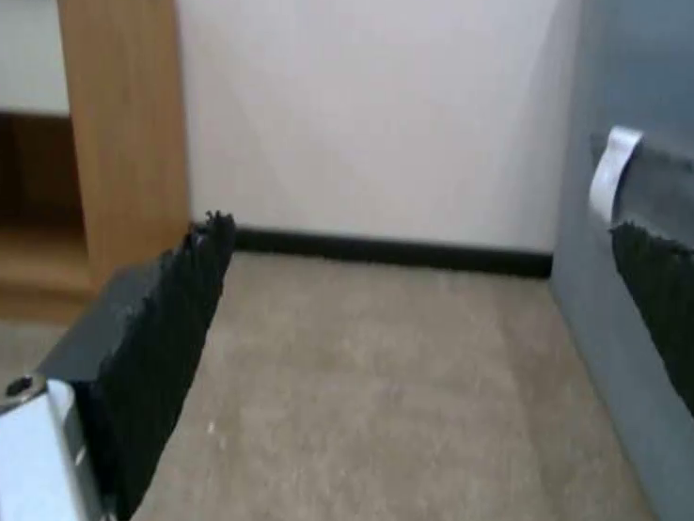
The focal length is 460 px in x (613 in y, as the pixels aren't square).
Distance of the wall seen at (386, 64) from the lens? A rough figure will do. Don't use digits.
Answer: Ninety-three centimetres.
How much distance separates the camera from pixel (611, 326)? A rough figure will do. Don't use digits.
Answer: Sixty centimetres.
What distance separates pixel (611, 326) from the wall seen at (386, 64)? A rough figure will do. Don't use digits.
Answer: Fifty-seven centimetres.
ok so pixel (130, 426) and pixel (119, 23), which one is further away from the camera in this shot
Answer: Pixel (119, 23).
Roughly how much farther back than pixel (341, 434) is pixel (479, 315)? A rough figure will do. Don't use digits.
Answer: Twenty-four centimetres.
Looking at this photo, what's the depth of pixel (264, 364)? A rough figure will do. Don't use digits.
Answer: Seventy-four centimetres.
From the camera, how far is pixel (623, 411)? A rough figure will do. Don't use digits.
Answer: Fifty-six centimetres.
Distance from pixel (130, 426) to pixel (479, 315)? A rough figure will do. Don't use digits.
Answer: Eighty-three centimetres.
